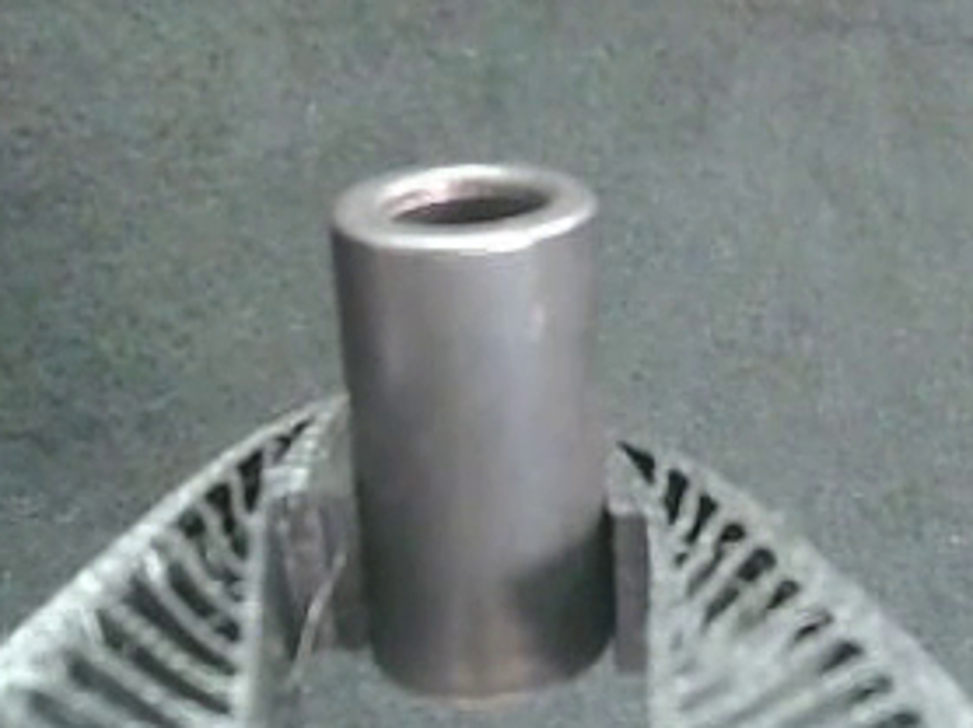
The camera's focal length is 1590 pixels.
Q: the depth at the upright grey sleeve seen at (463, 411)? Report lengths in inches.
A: Somewhere near 4.4 in.
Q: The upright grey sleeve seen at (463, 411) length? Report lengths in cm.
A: Looks like 3.9 cm.
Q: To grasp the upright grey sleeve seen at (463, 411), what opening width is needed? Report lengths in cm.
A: Just about 1.8 cm.
